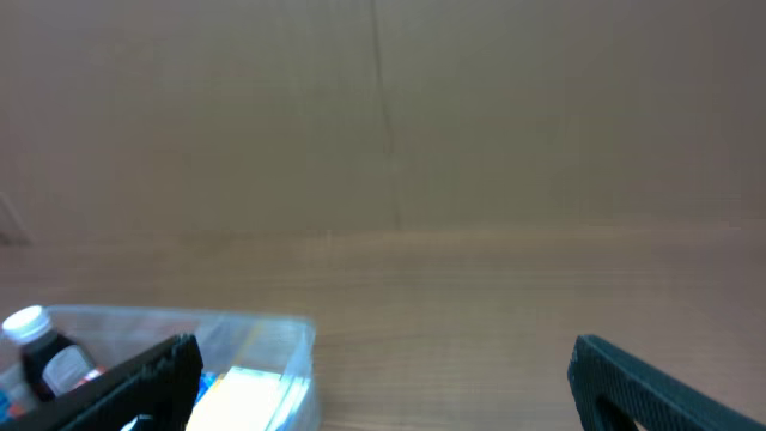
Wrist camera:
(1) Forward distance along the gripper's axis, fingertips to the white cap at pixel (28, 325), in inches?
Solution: 8.3
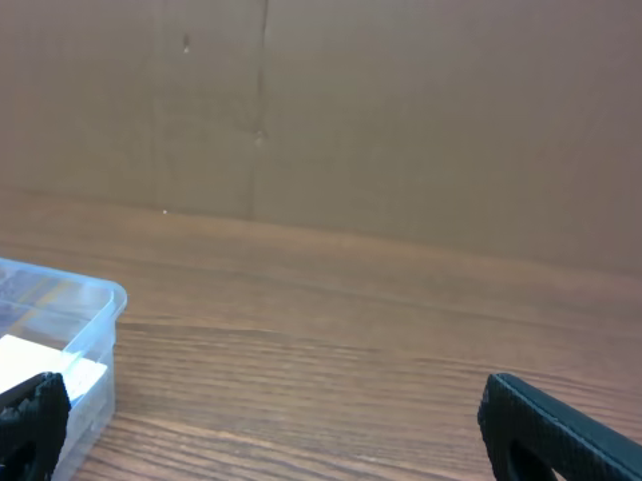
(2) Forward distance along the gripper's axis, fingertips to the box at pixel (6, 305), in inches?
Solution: 7.4
